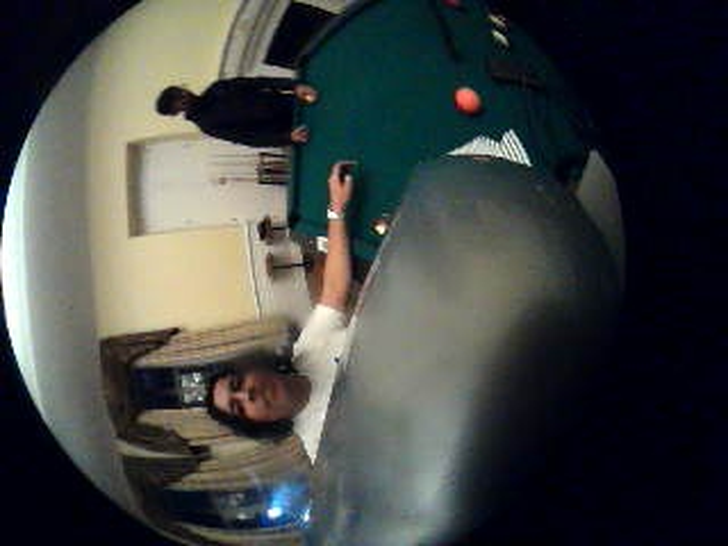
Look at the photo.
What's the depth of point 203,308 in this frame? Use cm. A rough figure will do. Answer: Point 203,308 is at a depth of 211 cm.
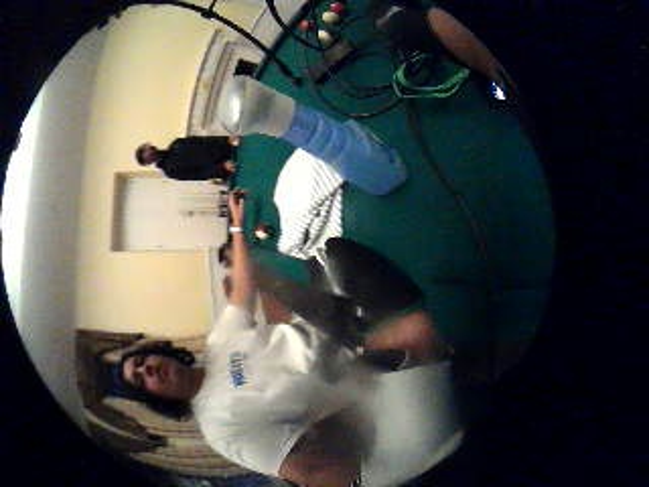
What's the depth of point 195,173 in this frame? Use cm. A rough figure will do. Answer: Point 195,173 is at a depth of 115 cm.
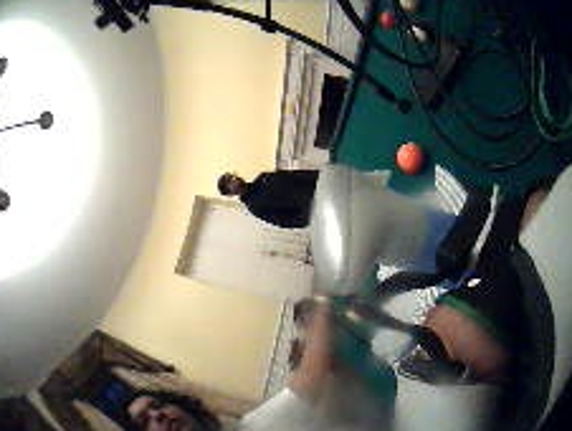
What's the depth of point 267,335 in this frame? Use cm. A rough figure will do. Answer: Point 267,335 is at a depth of 238 cm.
